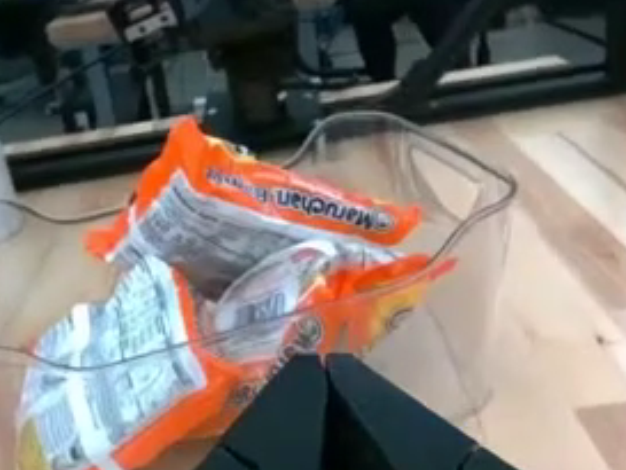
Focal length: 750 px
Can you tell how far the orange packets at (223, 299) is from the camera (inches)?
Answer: around 14.7 inches
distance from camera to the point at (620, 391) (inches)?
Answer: around 14.4 inches
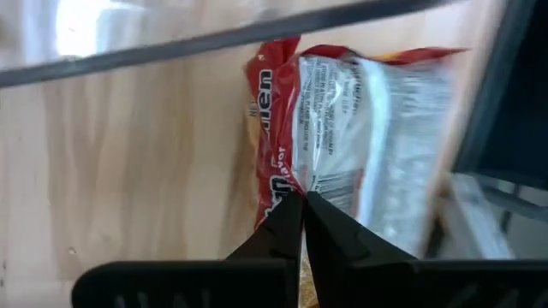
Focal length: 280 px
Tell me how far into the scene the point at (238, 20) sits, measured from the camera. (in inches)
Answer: around 5.0 inches
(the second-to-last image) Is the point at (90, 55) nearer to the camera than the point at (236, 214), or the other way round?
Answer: the point at (236, 214)
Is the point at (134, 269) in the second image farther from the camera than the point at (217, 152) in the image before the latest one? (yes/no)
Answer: no
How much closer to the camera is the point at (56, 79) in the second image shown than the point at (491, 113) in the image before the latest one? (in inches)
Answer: 26.3 inches
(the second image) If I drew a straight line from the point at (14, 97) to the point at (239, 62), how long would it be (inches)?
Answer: around 3.5 inches
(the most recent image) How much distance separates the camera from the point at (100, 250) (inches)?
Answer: around 5.2 inches
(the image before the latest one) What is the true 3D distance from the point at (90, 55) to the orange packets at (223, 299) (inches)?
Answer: around 67.3 inches
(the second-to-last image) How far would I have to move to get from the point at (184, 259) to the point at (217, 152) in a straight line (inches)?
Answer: around 2.4 inches
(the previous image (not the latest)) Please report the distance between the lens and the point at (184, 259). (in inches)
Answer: around 15.0 inches
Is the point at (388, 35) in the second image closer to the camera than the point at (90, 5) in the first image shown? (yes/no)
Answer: yes
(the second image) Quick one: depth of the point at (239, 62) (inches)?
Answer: around 5.2 inches
